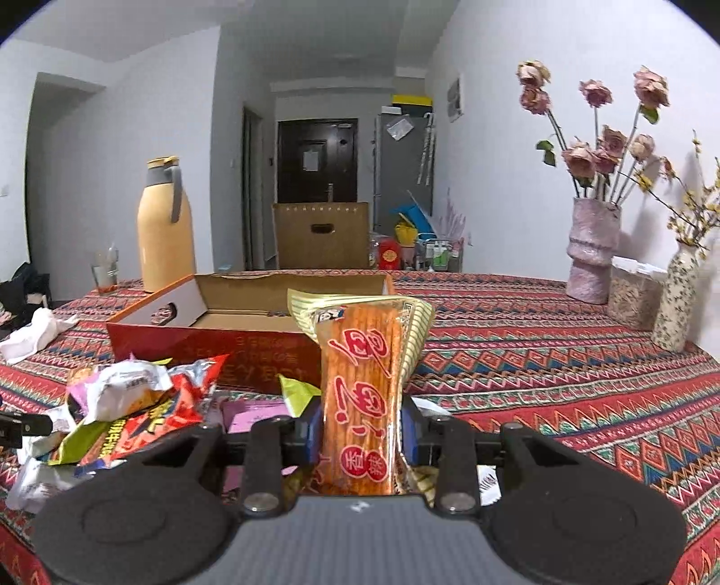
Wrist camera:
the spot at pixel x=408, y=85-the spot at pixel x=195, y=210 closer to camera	The spot at pixel x=195, y=210
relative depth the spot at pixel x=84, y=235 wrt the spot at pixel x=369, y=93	-4.7 ft
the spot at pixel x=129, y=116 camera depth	7.0 ft
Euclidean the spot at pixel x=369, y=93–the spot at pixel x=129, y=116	10.6 ft
